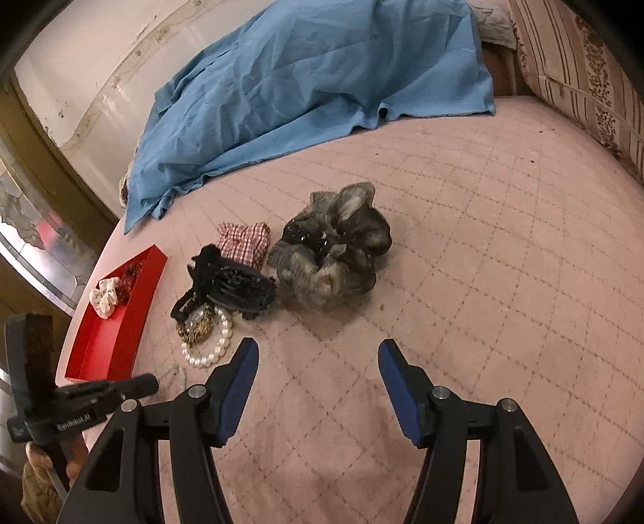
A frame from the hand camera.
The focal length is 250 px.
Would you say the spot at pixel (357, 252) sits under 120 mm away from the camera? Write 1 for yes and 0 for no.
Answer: 0
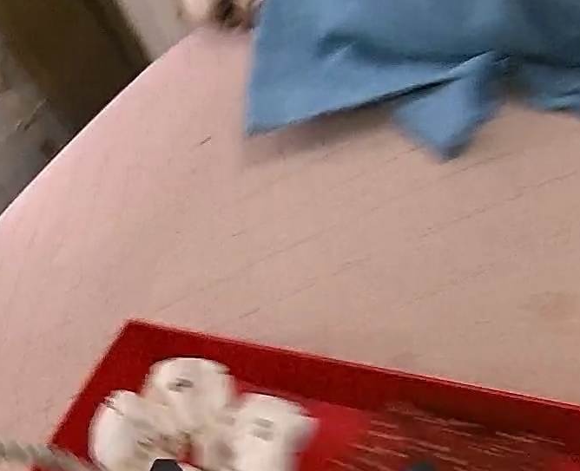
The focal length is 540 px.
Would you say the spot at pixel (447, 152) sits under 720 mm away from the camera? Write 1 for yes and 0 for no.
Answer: 1
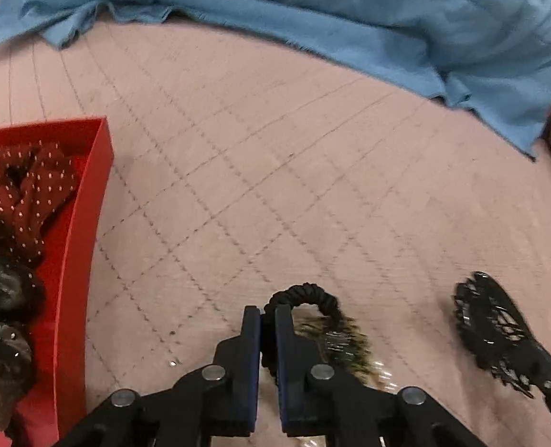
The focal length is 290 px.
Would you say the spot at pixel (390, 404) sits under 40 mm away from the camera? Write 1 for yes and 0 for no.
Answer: 0
